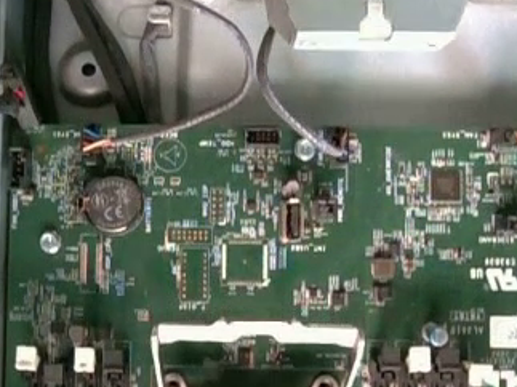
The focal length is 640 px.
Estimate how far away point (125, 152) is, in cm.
23.9
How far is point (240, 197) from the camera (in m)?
0.24
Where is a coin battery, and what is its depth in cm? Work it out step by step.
Location: (112, 202)
Edges: (104, 174), (123, 234)
Apparent span = √((123 − 104)² + (234 − 174)²) = 63 px
Actual span ≈ 2.3 cm
Depth = focal length × actual span / apparent span = 640 × 2.3 / 63 = 23.4 cm
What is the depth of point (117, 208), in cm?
23.1
